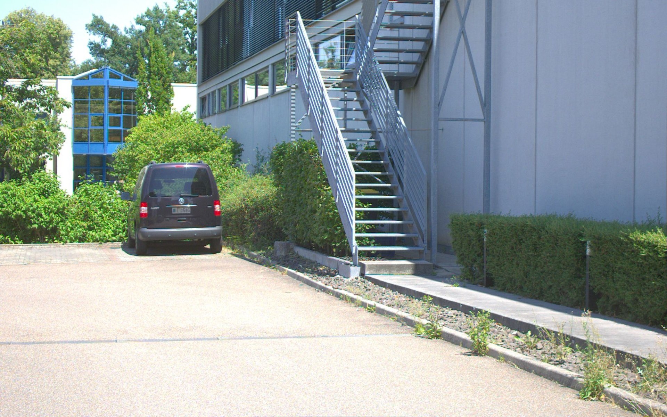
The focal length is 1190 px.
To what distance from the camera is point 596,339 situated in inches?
387

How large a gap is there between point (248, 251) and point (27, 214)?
239 inches

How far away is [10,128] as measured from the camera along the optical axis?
2891 cm

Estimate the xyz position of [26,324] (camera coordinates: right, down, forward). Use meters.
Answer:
(-3.36, 1.32, 13.12)

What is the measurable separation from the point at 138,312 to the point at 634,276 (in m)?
6.10

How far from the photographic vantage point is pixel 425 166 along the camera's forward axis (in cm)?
1769

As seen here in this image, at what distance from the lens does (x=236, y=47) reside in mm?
46259

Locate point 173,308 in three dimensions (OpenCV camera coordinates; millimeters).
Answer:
(-1975, 1293, 14870)

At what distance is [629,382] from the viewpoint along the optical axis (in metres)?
8.80

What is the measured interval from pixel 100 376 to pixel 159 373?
51 centimetres

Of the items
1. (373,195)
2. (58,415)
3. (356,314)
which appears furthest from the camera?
(373,195)

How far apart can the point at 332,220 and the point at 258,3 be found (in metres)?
23.4

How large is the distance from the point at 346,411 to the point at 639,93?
716cm

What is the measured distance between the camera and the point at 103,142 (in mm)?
74164

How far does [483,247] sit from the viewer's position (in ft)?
50.4

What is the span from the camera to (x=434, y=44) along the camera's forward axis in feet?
70.2

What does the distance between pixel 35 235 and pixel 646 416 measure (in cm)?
2153

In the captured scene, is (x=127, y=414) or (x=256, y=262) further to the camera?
(x=256, y=262)

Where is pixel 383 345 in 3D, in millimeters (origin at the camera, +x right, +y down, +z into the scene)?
(501, 1350, 11493)

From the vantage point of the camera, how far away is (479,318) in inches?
493

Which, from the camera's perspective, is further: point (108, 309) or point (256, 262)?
point (256, 262)

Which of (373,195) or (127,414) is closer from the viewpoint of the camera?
(127,414)

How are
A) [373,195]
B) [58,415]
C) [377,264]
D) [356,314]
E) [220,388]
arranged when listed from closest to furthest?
[58,415] < [220,388] < [356,314] < [377,264] < [373,195]
